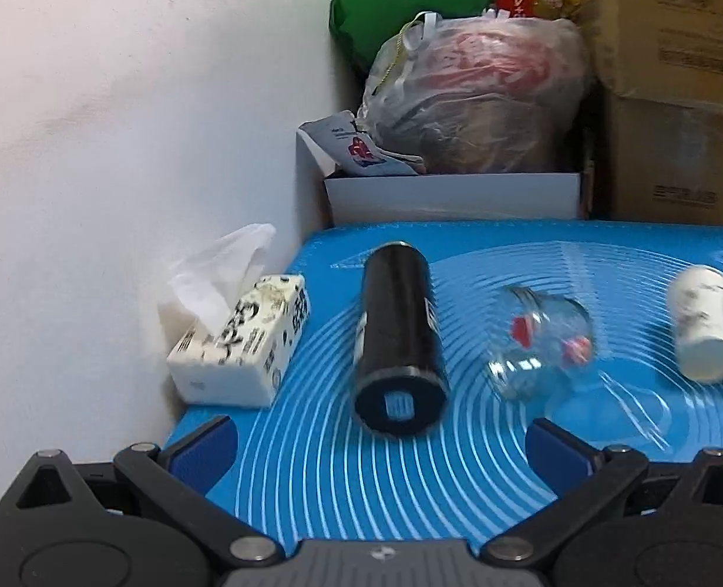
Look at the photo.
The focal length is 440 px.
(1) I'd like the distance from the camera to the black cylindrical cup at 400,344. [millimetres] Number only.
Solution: 294
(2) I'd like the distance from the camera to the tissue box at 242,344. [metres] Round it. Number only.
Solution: 0.34
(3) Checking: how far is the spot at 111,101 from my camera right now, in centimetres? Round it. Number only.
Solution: 29
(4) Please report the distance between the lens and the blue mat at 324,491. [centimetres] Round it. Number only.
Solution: 27
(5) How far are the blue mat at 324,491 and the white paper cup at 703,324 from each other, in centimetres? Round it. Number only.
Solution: 31
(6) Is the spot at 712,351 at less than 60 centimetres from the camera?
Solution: Yep
